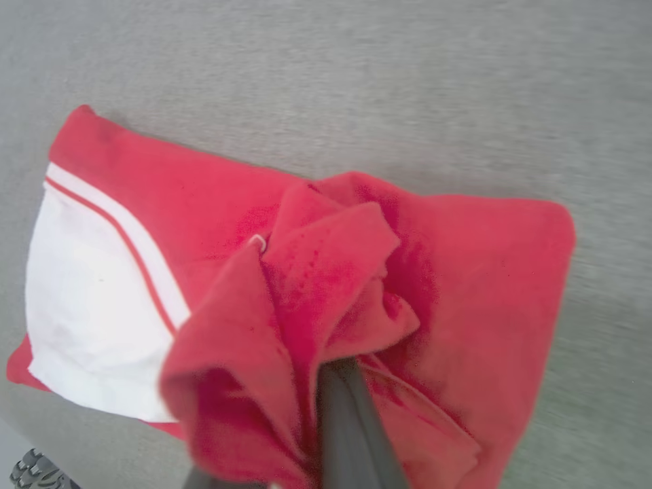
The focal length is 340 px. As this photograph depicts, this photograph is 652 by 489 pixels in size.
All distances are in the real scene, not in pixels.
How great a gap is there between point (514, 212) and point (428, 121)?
0.190 feet

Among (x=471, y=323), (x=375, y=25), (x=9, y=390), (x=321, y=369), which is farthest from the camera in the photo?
(x=9, y=390)

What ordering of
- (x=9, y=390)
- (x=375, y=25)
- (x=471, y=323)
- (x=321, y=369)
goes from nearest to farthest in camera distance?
1. (x=321, y=369)
2. (x=471, y=323)
3. (x=375, y=25)
4. (x=9, y=390)

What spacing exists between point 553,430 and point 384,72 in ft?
0.550

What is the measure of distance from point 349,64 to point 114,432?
0.261 meters

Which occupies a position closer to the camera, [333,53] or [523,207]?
[523,207]

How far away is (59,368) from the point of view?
0.165 meters

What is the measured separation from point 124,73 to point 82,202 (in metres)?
0.104

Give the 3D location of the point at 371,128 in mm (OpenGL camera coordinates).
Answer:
(22, 56, -162)

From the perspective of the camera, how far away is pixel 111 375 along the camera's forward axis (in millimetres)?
156

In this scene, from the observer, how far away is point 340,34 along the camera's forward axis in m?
0.175

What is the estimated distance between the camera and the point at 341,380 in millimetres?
69

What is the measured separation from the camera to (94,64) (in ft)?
0.752

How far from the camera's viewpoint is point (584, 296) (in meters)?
0.133

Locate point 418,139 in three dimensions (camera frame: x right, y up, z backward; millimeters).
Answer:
(42, 48, -156)

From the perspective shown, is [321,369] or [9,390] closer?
[321,369]

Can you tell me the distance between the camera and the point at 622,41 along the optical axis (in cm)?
14.4

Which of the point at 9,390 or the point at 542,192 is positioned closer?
the point at 542,192

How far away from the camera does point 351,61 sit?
0.171 meters

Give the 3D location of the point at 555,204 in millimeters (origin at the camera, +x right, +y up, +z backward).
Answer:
(83, 14, -128)

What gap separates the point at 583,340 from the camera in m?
0.132

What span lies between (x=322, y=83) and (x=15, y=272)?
269 mm

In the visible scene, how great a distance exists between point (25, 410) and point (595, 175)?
386 millimetres
